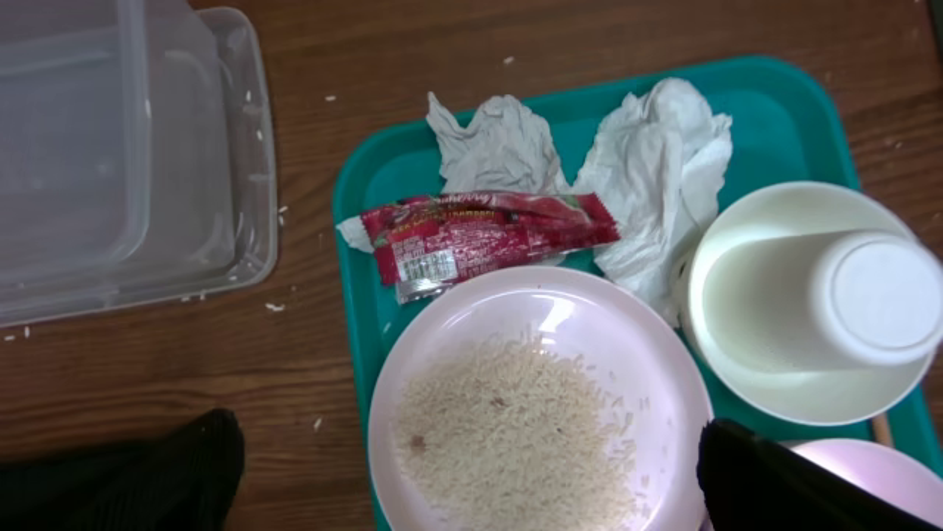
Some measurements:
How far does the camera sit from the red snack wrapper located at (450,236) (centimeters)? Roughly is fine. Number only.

27

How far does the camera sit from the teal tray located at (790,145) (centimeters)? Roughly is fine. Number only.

29

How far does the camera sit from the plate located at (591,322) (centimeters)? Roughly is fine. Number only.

28

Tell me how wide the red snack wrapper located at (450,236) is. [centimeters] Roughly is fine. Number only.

4

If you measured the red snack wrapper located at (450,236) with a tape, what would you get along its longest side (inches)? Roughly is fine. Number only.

5

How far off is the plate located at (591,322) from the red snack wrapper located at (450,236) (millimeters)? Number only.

95

